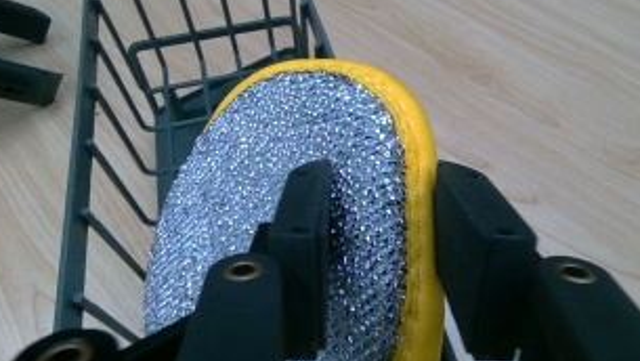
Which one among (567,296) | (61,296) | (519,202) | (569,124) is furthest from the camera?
(569,124)

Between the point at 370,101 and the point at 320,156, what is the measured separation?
0.016 m

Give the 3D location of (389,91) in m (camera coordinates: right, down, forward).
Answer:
(0.015, -0.019, 0.099)

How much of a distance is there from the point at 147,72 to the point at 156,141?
77 millimetres

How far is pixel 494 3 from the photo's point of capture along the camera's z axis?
349 millimetres

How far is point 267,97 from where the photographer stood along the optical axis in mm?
124

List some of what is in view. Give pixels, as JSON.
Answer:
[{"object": "round yellow-rimmed silver mesh scrubber", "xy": [236, 164]}]

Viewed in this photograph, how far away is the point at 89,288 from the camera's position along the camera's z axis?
0.230m

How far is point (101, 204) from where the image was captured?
0.258 m

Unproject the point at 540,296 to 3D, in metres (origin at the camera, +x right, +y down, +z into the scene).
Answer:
(0.032, 0.017, 0.065)

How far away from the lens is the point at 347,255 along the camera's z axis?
0.297 feet

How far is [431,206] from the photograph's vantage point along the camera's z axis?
3.55 inches

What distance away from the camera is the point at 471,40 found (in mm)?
324

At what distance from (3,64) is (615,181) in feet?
1.174

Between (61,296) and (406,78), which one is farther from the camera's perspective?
(406,78)

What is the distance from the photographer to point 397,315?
0.270 ft

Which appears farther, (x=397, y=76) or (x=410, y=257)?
(x=397, y=76)

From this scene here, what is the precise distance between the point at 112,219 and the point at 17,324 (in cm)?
6.4
